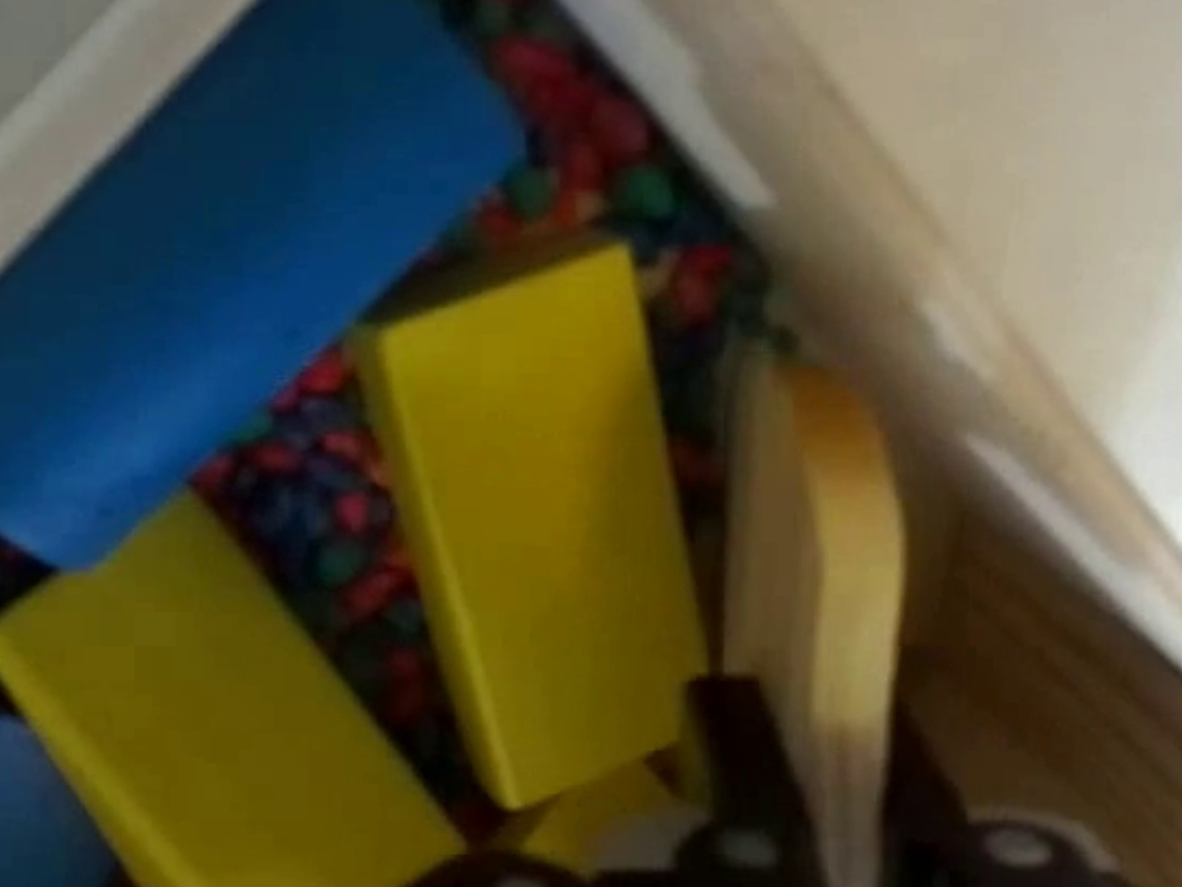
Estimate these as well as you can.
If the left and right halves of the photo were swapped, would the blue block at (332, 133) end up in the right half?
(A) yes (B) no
(A)
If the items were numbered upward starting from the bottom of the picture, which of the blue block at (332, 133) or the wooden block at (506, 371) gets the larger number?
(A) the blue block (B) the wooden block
(A)
